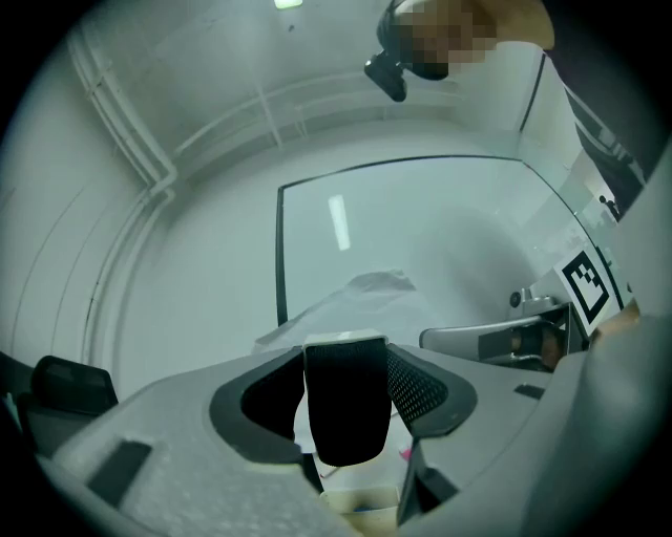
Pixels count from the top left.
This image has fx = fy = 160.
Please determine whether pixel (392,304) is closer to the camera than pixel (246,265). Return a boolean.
True
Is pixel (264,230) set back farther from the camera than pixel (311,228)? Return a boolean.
True
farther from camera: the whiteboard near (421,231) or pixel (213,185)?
Pixel (213,185)
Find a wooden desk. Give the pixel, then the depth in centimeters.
No wooden desk visible
